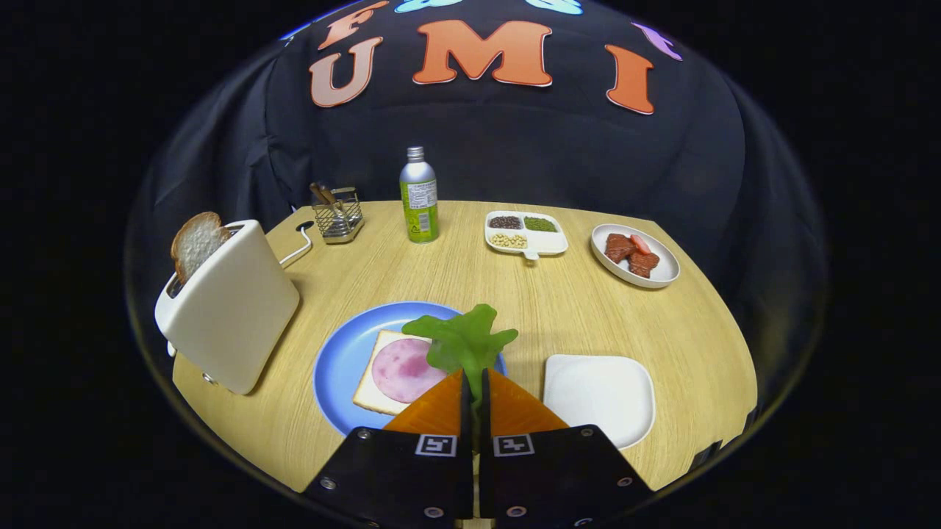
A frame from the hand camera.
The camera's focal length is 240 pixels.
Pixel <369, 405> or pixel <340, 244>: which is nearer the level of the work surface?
Pixel <340, 244>
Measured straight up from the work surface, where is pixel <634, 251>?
0.035 m
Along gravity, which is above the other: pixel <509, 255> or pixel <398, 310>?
Pixel <398, 310>
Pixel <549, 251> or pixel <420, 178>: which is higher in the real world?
Pixel <420, 178>
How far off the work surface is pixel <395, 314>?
0.024 m
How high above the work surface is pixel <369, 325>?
0.022 m
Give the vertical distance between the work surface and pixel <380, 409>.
0.027 m
